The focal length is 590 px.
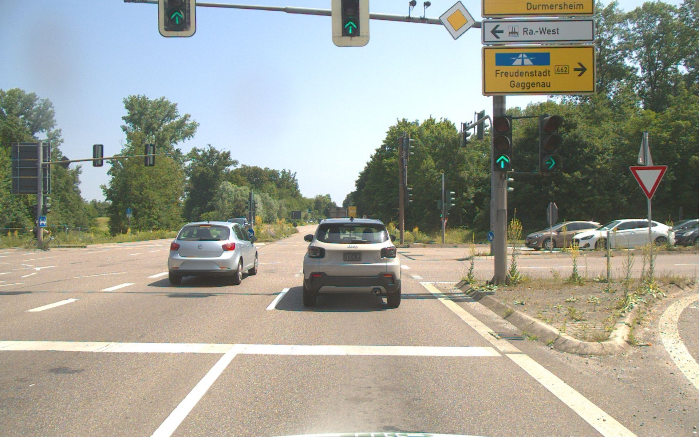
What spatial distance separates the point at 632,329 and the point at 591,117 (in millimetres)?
50277

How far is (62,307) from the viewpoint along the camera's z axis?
10.0 m

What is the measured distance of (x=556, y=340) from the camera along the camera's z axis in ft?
24.3

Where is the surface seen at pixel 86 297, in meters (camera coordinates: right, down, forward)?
(-5.22, 1.53, 11.40)

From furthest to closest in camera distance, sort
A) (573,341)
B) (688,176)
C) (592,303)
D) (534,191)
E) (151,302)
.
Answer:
(534,191) > (688,176) > (151,302) > (592,303) > (573,341)

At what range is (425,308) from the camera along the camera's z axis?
34.2 feet

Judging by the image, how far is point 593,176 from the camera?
48337 millimetres

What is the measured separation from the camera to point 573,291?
11.5 meters

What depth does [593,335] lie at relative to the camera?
7194 mm

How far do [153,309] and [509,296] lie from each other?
20.7 ft

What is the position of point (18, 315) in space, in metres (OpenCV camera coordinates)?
(-5.25, 1.49, 9.15)

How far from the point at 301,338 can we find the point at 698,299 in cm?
804

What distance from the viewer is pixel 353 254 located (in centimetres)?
989

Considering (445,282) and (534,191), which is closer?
(445,282)

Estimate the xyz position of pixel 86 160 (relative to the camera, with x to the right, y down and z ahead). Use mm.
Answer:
(-16762, -3228, 36720)

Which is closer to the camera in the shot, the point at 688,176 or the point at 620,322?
the point at 620,322

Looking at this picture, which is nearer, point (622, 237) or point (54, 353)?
point (54, 353)

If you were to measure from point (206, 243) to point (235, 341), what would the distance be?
5992 mm

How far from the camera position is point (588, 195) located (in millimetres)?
48385

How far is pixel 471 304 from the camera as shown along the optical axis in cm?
1093

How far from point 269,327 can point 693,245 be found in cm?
2167

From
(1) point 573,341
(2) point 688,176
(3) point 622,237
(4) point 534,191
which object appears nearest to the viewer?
(1) point 573,341

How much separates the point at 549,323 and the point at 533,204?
4544 cm
